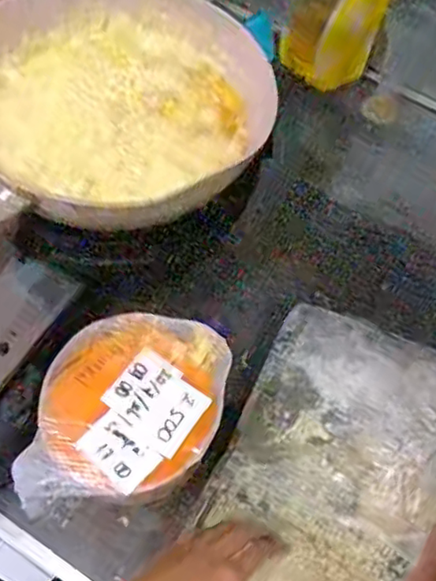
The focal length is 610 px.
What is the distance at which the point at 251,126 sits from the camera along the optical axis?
627 millimetres

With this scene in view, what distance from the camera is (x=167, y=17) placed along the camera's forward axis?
71.3cm

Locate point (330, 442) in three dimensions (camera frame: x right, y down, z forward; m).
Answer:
(0.115, 0.156, 0.604)

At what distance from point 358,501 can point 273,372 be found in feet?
0.506

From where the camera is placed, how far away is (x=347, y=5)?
2.756ft

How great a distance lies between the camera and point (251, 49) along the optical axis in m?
0.650

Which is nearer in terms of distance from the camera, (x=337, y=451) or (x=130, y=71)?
(x=337, y=451)

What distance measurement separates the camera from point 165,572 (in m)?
0.437

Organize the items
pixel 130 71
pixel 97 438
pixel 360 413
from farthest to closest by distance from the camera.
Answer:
pixel 130 71
pixel 360 413
pixel 97 438

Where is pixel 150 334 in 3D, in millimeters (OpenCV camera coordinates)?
(-57, 38, 507)

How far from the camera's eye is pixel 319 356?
64.3 cm

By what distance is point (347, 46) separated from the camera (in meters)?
0.875

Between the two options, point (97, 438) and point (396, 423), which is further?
point (396, 423)

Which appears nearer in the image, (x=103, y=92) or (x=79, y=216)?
(x=79, y=216)

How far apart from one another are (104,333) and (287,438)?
0.738 ft

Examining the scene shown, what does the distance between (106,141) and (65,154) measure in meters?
0.043

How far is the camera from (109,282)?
0.619 m

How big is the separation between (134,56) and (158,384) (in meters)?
0.384

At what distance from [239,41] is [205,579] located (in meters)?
0.531

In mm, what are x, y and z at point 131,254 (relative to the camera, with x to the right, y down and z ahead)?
(-87, -33, 616)

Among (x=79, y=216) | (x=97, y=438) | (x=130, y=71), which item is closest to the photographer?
(x=97, y=438)

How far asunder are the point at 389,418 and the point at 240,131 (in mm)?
325

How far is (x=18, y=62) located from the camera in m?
0.649
